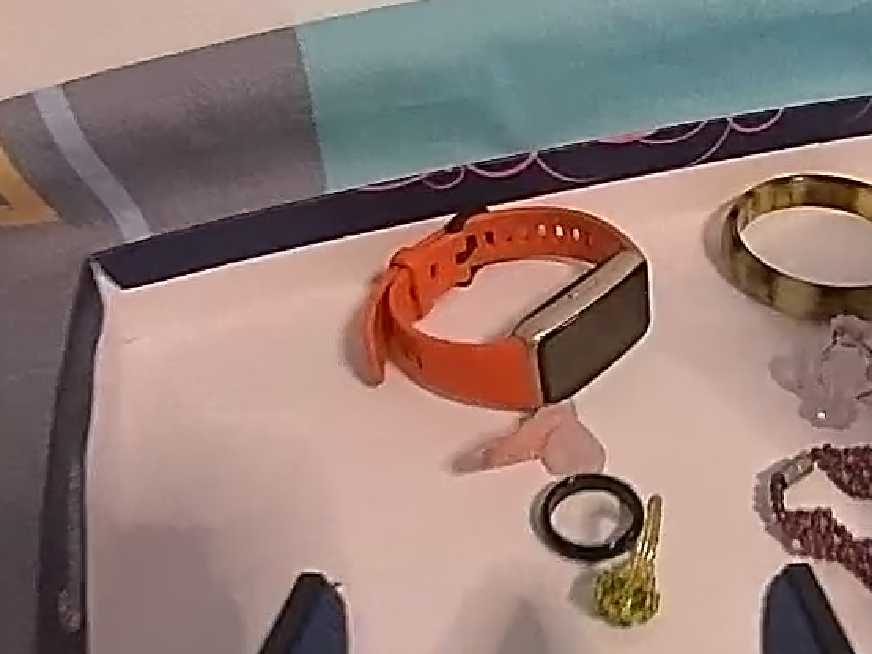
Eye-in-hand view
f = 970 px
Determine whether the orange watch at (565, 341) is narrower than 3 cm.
no
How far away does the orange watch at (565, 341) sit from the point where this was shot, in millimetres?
222
